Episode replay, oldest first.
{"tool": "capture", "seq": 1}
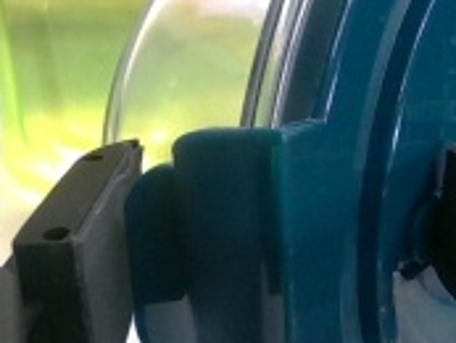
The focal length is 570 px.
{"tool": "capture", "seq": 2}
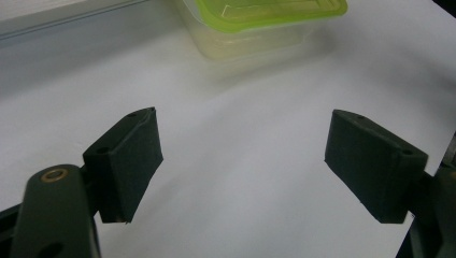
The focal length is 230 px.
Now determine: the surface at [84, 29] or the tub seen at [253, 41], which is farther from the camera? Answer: Ranking the surface at [84, 29] and the tub seen at [253, 41] by depth, the farther comes out as the tub seen at [253, 41].
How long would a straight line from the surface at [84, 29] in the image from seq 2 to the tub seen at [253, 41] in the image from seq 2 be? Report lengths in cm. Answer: The estimated distance from the tub seen at [253, 41] in the image from seq 2 to the surface at [84, 29] in the image from seq 2 is 14.7 centimetres.
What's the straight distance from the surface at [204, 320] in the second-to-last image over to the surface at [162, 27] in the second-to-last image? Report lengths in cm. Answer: The vector from the surface at [204, 320] in the second-to-last image to the surface at [162, 27] in the second-to-last image has a length of 8.1 centimetres.
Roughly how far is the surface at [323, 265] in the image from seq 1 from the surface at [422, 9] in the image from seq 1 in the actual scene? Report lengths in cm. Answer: The direct distance between the surface at [323, 265] in the image from seq 1 and the surface at [422, 9] in the image from seq 1 works out to 4.7 centimetres.
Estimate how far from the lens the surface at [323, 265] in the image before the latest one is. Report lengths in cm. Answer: The estimated depth of the surface at [323, 265] in the image before the latest one from the camera is 8.6 centimetres.
